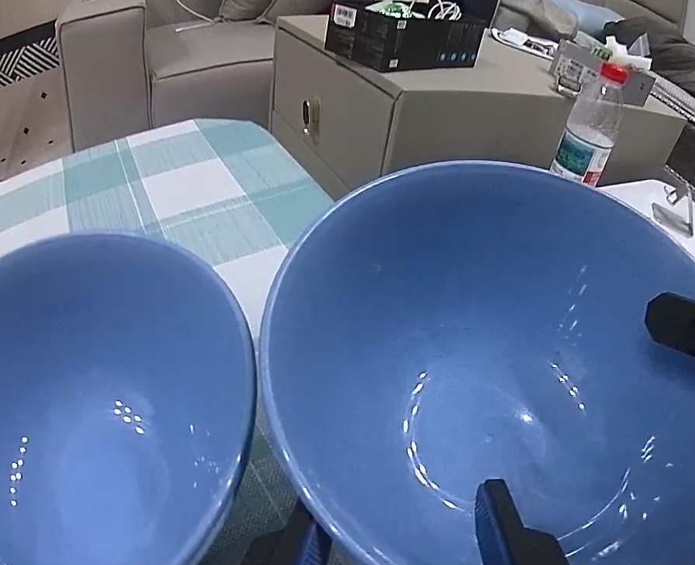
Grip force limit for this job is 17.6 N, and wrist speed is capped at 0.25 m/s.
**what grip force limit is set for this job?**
The grip force limit is 17.6 N.

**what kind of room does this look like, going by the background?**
A furnished living space

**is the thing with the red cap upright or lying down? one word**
Upright

**Please tell me the depth of point <17, 338> as seen from the camera.**
Approximately 18.5 centimetres.

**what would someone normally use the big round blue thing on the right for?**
It's normally used for holding or mixing food.

